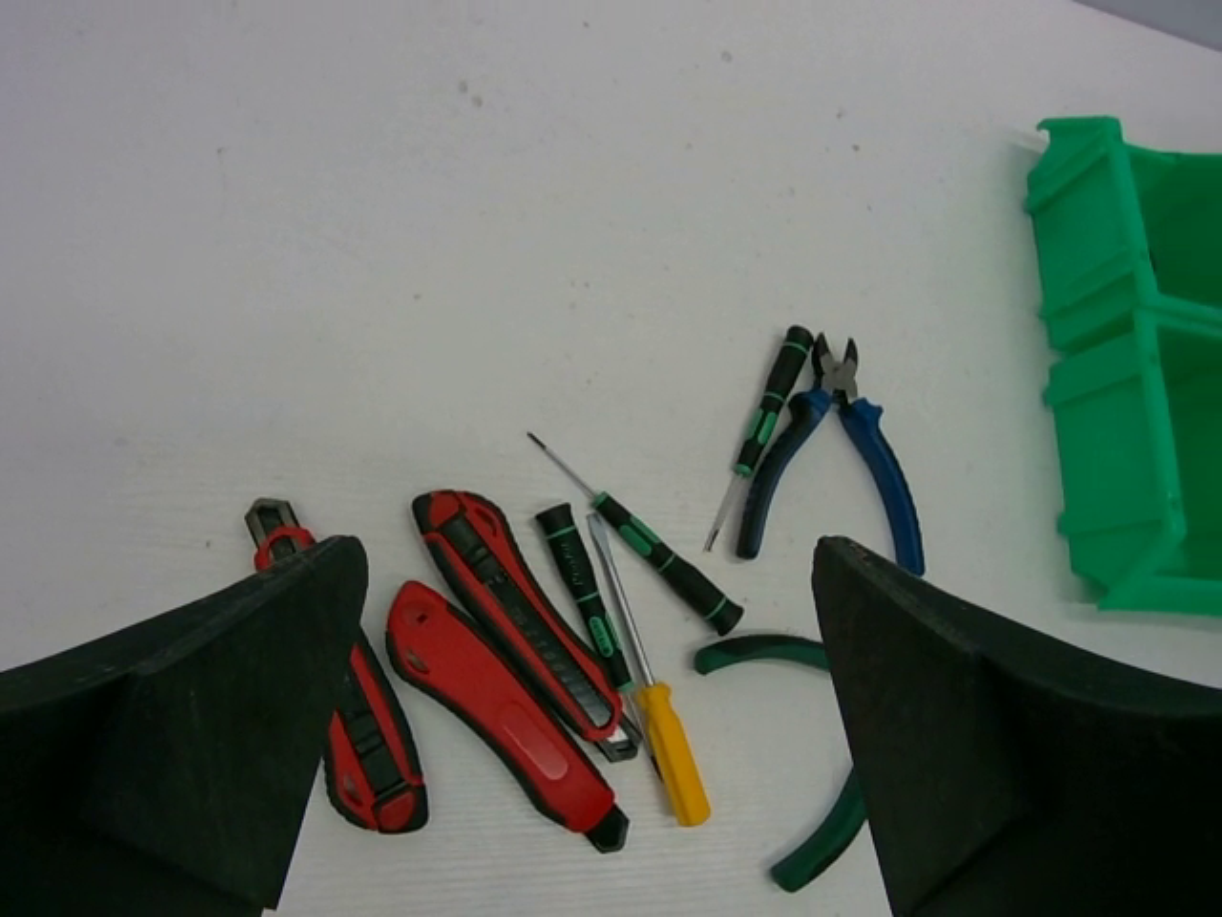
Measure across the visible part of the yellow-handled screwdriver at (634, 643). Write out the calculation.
Actual span ≈ 15.7 cm
Edge pixels: (590, 514), (696, 824)
Span in the image = √((696 - 590)² + (824 - 514)²) = 328 px
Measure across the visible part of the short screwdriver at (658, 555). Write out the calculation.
Actual span ≈ 14.2 cm
Edge pixels: (530, 438), (735, 625)
Span in the image = √((735 - 530)² + (625 - 438)²) = 277 px
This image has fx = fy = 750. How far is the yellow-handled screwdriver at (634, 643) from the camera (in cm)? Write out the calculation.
Depth = focal length · actual span / span in the image = 750 · 15.7 / 328 = 35.9 cm
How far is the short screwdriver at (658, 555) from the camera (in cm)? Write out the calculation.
Depth = focal length · actual span / span in the image = 750 · 14.2 / 277 = 38.4 cm
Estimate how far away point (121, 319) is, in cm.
34.2
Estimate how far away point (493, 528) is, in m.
0.354
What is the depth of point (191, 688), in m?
0.090
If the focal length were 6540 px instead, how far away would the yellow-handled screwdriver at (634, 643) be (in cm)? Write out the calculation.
Depth = focal length · actual span / span in the image = 6540 · 15.7 / 328 = 313.0 cm
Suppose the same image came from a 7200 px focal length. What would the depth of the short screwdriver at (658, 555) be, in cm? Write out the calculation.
Depth = focal length · actual span / span in the image = 7200 · 14.2 / 277 = 369.1 cm
